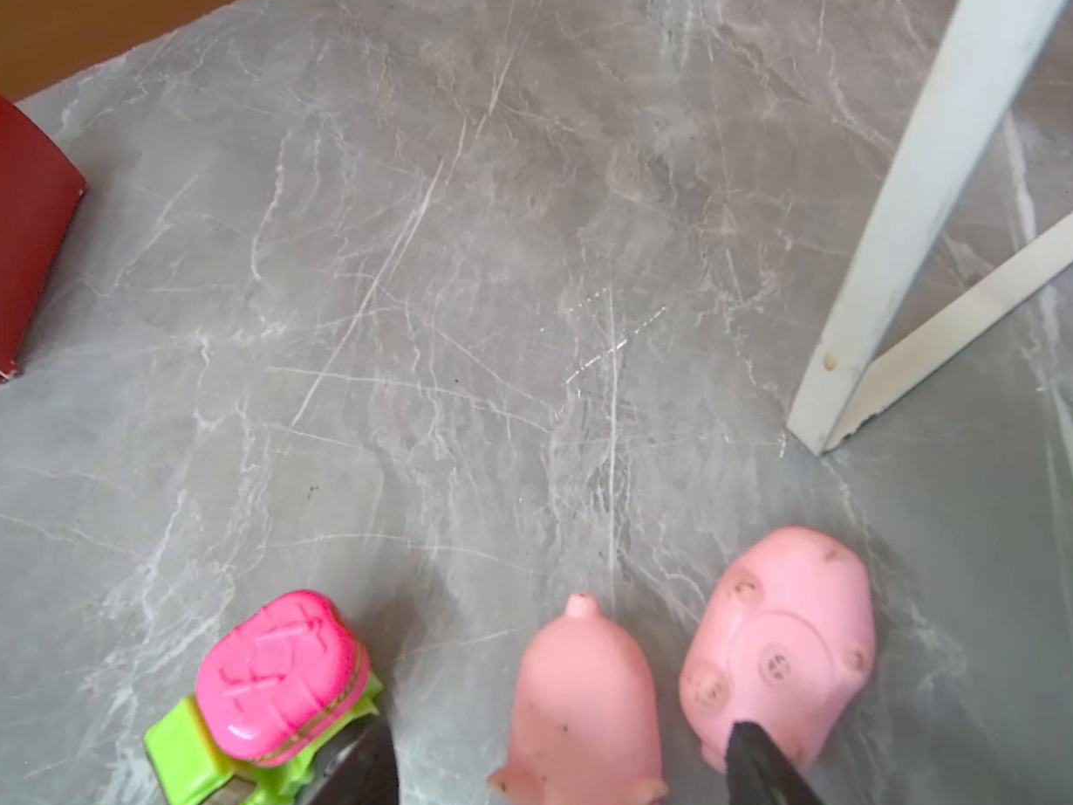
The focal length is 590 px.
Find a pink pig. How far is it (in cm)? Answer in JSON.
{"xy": [578, 780], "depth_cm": 10.9}
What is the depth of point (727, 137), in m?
0.226
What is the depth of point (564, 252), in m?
0.207
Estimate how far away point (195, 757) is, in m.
0.113
